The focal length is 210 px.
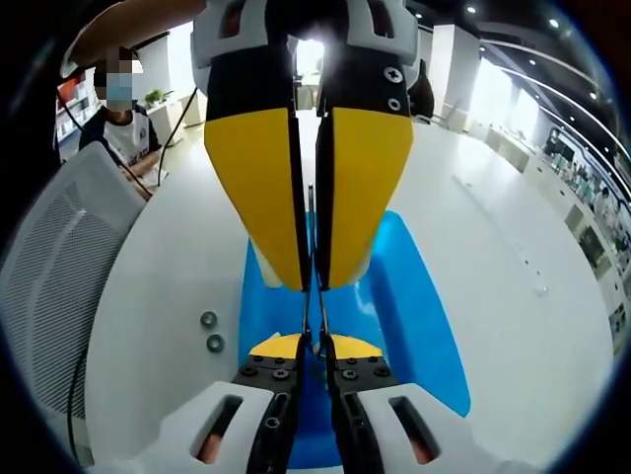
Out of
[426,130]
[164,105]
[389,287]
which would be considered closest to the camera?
[389,287]

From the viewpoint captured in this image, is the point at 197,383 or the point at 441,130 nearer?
the point at 197,383

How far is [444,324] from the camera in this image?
0.102m

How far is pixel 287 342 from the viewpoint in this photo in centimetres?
9.2

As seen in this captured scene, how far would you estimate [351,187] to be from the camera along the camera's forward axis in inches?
1.84

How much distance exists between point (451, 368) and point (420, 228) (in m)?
0.180

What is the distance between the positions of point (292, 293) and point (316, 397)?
8.6cm

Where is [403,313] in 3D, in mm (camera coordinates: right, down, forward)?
(66, 55, 145)

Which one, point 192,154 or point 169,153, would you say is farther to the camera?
point 169,153

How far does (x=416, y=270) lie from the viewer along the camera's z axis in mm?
135

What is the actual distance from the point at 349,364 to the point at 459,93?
411.2 cm

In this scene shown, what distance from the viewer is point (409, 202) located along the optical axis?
10.64 inches

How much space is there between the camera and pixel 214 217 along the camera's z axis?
0.233 metres

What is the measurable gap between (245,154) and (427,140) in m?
0.634

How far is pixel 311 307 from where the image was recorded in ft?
0.526

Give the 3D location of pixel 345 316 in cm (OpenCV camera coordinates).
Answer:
(2.2, 5.9, 15.6)

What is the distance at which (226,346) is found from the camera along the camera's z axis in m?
0.135

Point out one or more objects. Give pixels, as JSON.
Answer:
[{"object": "tweezers", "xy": [322, 311]}]
